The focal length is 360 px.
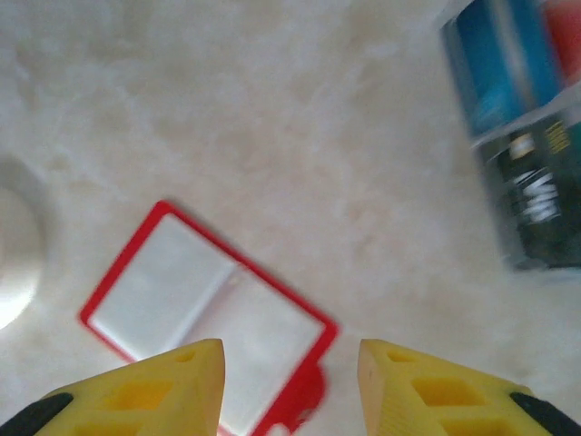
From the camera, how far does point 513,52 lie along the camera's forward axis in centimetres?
21.7

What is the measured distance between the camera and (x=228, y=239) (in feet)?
0.84

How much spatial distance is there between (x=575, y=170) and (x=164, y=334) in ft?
0.89

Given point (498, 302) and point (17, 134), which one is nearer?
point (498, 302)

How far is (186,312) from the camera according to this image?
0.24 m

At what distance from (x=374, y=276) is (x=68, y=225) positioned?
0.23m

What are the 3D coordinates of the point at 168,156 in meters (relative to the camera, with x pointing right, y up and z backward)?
(-0.091, 0.049, -0.266)

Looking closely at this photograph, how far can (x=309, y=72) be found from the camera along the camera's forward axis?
0.27 meters

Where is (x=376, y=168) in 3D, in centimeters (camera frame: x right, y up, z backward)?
(6.1, 3.8, -25.5)

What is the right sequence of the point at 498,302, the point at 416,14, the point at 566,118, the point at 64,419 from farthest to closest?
the point at 416,14, the point at 498,302, the point at 566,118, the point at 64,419

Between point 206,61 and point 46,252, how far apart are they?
0.19 metres

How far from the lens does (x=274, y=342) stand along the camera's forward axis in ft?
0.79

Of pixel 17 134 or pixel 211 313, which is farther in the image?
pixel 17 134

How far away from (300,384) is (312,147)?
166 mm

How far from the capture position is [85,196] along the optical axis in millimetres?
267

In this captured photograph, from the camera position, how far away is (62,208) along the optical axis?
0.27 metres

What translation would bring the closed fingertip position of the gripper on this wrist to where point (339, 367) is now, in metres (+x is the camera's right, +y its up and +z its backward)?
(0.033, -0.064, -0.151)

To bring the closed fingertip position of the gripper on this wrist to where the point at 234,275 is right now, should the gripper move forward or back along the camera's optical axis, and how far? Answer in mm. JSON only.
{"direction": "forward", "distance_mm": 153}

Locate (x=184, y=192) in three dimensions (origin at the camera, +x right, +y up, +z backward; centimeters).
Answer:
(-7.8, 2.2, -26.3)

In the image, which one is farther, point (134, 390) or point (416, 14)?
point (416, 14)

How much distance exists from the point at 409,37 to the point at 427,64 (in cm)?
2.4

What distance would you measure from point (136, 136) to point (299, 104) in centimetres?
12.5

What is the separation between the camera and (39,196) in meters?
0.27

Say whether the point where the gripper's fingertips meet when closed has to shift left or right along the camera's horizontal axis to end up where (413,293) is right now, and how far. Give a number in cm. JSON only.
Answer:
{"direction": "right", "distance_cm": 8.4}

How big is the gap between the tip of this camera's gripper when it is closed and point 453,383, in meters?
0.04

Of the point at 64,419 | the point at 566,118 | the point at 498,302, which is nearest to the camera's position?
the point at 64,419

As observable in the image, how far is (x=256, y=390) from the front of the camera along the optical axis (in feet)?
0.78
